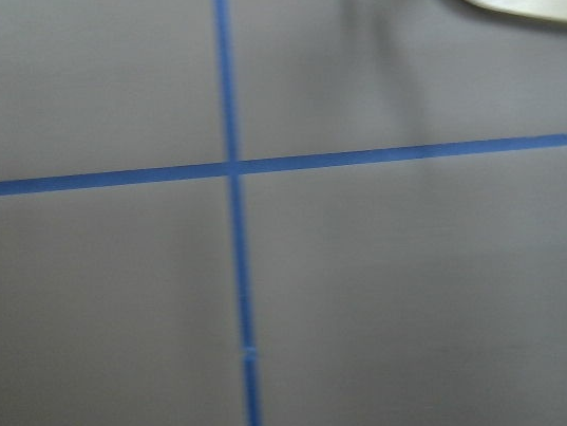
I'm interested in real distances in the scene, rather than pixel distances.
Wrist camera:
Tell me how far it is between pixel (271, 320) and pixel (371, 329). 0.075 metres.
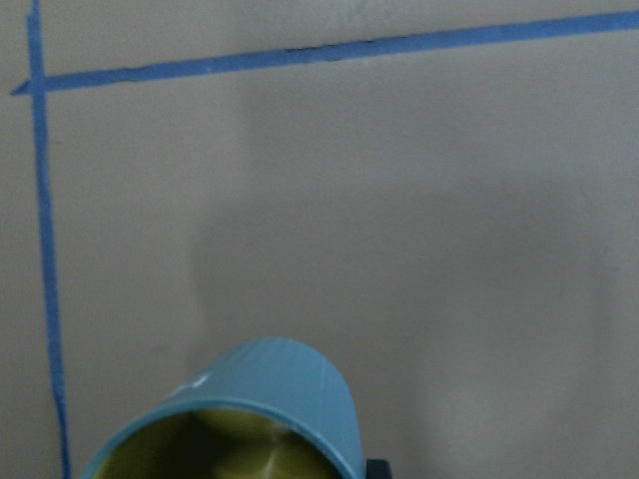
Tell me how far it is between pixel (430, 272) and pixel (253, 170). 0.123 metres.
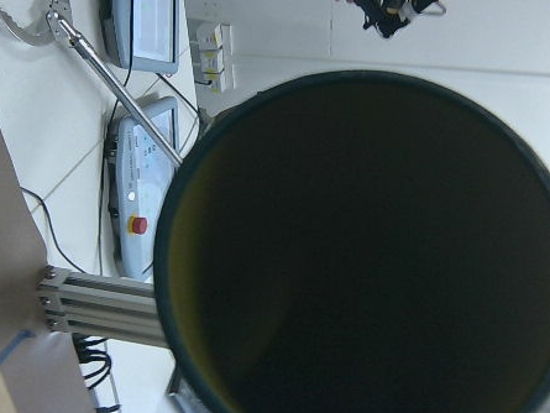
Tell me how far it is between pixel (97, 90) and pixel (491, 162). 0.807 metres.
